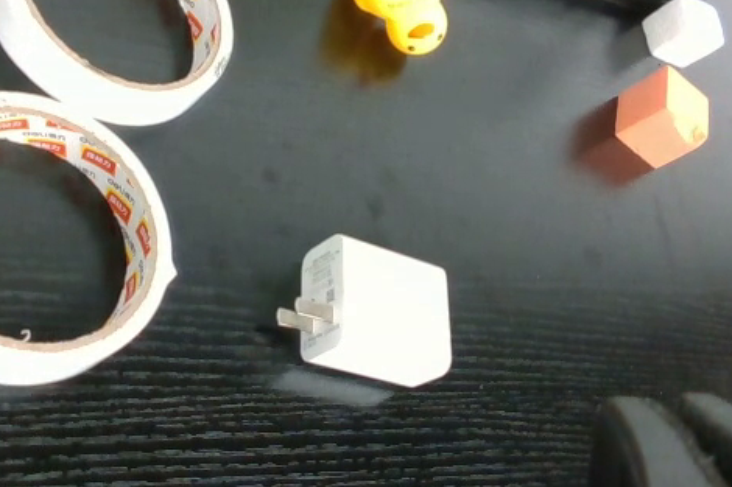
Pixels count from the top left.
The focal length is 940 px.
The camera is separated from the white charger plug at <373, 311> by 35 centimetres.
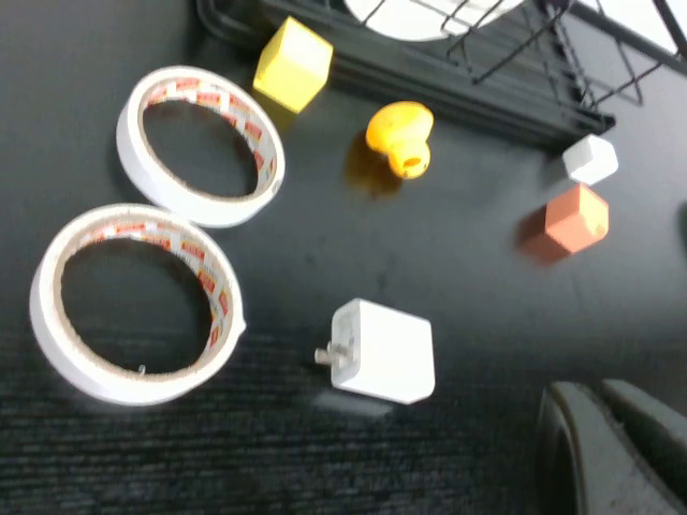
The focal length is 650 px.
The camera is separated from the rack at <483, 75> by 56 centimetres.
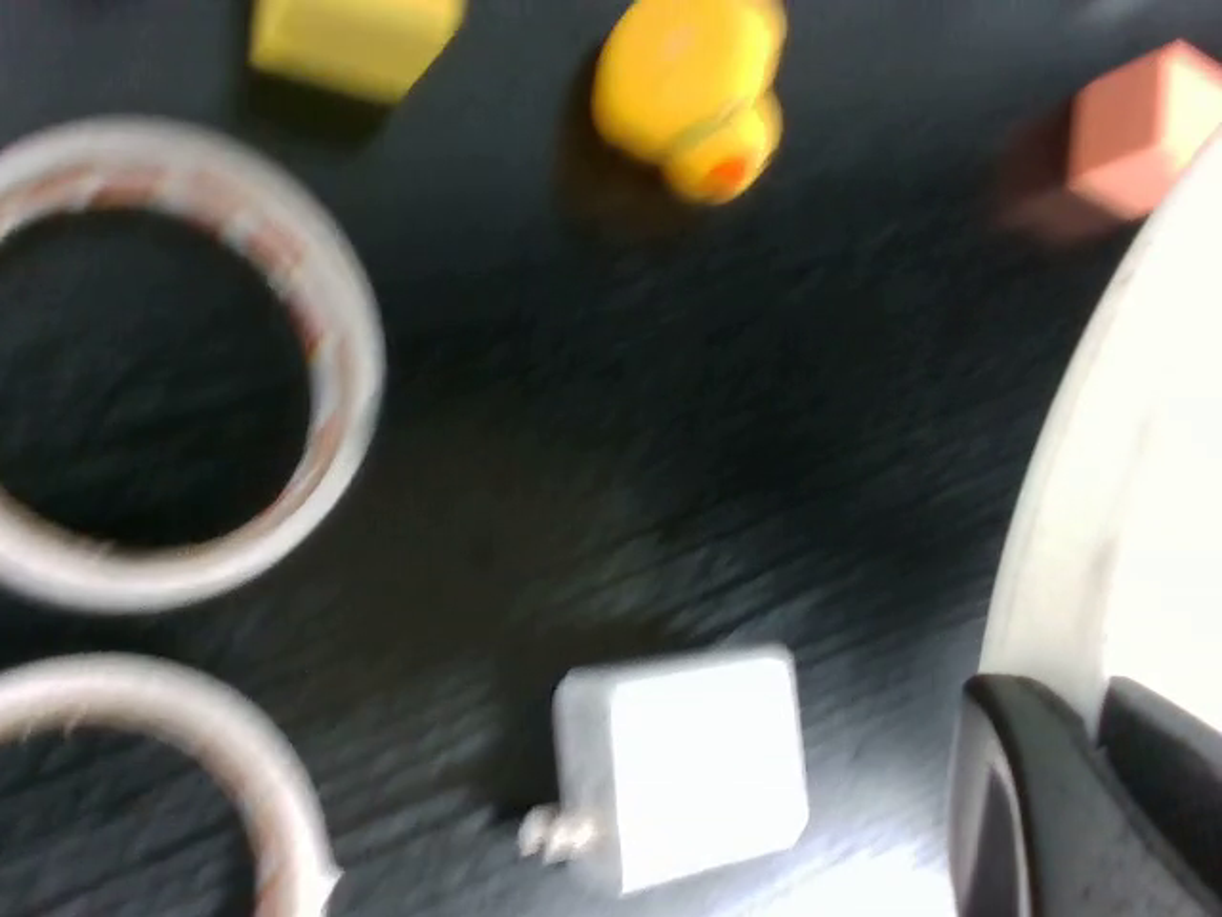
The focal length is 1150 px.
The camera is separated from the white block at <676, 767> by 28 centimetres.
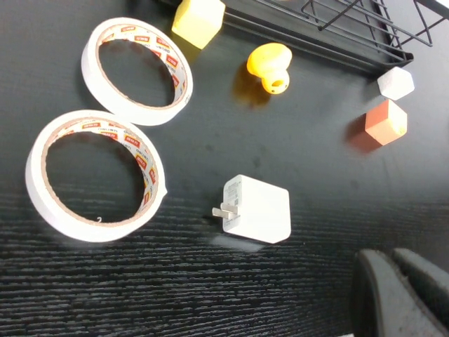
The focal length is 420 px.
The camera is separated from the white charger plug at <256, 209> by 35 centimetres.
